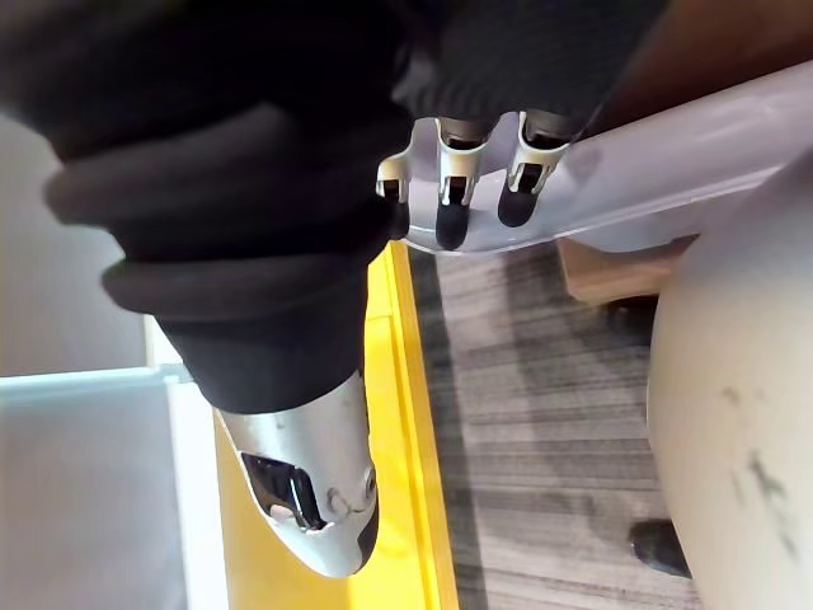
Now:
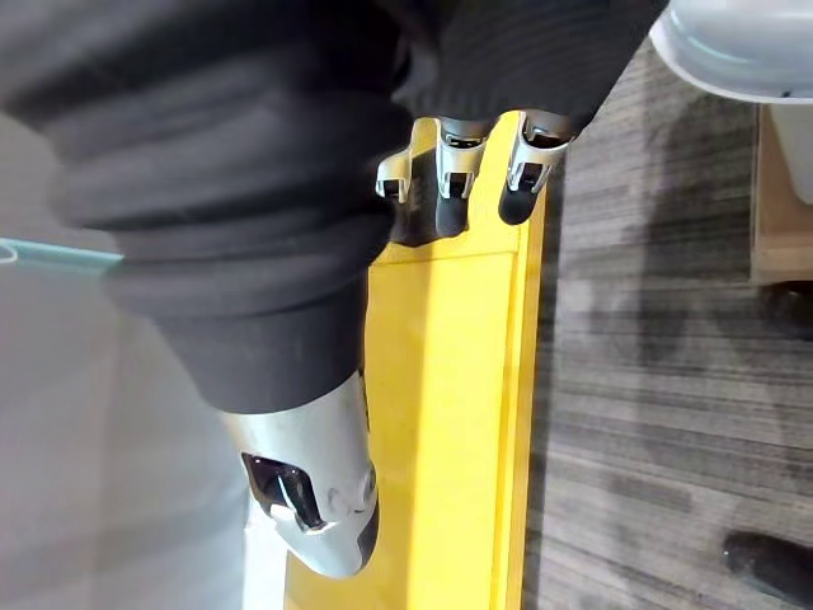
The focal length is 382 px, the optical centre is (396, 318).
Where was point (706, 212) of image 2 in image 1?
[546, 250]
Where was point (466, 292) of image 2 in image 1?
hidden
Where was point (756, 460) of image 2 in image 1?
[633, 455]
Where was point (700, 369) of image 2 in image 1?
[571, 383]
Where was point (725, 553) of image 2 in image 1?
[632, 545]
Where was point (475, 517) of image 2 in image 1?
[407, 576]
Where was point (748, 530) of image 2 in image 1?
[644, 520]
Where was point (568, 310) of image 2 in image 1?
[459, 350]
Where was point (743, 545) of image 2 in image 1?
[643, 535]
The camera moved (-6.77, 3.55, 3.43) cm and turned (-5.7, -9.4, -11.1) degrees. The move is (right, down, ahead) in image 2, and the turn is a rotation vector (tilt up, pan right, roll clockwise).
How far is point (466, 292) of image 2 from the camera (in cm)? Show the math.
Same point in image 1: hidden, so can't triangulate
Depth ~ 54.5 cm
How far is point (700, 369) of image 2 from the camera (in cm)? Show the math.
Same point in image 1: (571, 383)
Lens distortion: small
With the camera's turn undone = (571, 383) rotated by (5.7, 9.4, 11.1) degrees = (636, 390)
Shift in x = 636 - 700 = -64 px
Pixels from centre = 636 - 396 = 240 px
Depth = (focal length * move right - pixels from centre * move ahead) / shift = (382 * (-6.77) - 240 * 3.43) / (-64) = (-2586.14 - 823.2) / (-64) = -3409.34 / (-64) = 53.3 cm
